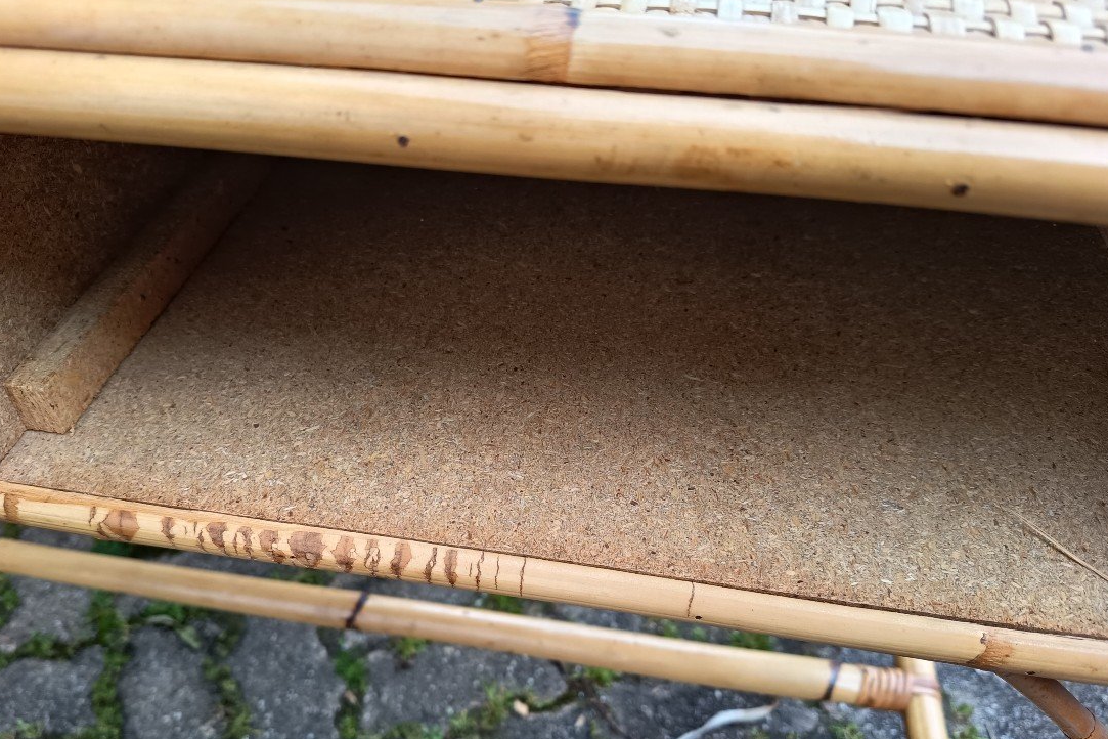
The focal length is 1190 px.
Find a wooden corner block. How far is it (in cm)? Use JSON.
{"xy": [131, 295], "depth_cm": 63.5}
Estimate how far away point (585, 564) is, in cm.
54.1
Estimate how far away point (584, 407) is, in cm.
59.4
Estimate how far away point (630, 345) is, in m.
0.616
